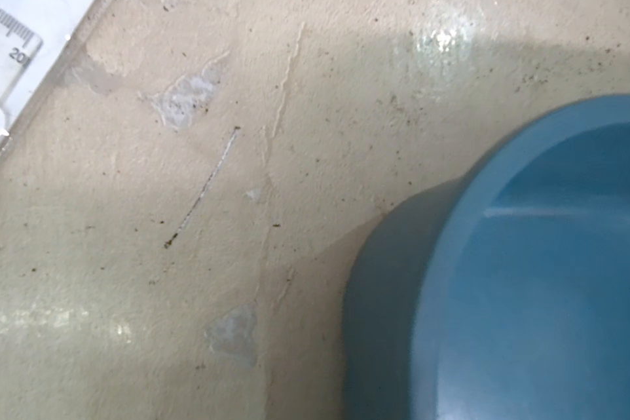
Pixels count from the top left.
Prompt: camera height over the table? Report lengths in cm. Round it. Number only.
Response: 13

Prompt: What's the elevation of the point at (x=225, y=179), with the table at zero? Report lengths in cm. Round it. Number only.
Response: 0

